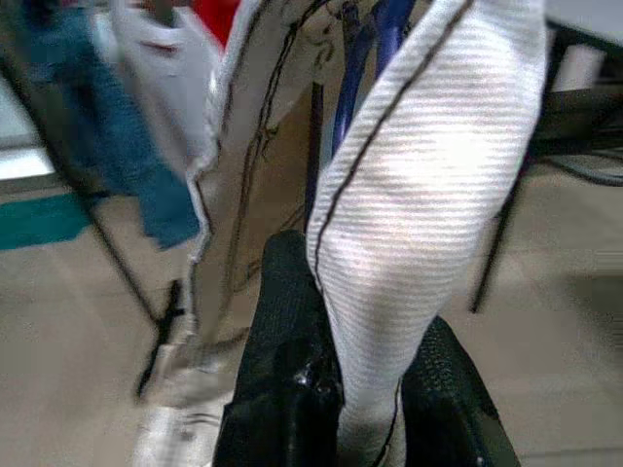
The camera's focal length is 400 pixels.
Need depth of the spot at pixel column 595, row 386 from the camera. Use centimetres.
84 cm.
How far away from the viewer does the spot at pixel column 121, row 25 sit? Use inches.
23 in.
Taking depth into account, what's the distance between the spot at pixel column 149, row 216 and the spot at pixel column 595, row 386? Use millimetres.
956 mm.
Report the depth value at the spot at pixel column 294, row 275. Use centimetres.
7 cm.
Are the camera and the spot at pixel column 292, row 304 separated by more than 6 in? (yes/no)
No.
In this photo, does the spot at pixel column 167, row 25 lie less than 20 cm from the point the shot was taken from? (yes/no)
No.
